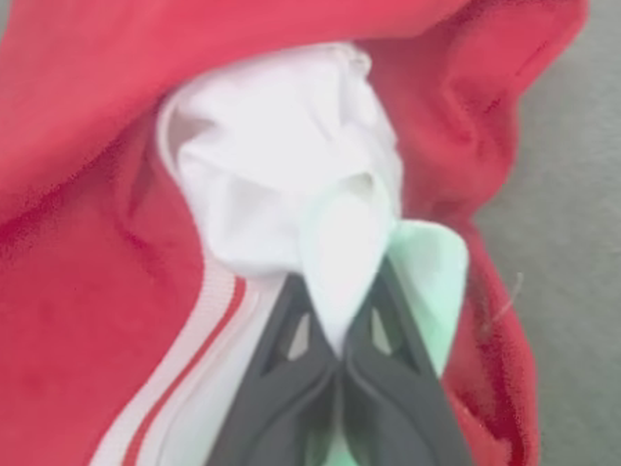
Measured from the camera, the spot at pixel (x=520, y=313) is 0.201m away.
Measured from the camera, the spot at pixel (x=567, y=412) is 0.192m away.
Measured from the camera, the spot at pixel (x=566, y=390) is 0.193m away.
Measured from the camera, the spot at pixel (x=560, y=393) is 0.193m away.
Measured from the camera, the spot at pixel (x=595, y=285) is 0.203m away.
Measured from the camera, the spot at pixel (x=567, y=271) is 0.204m away.
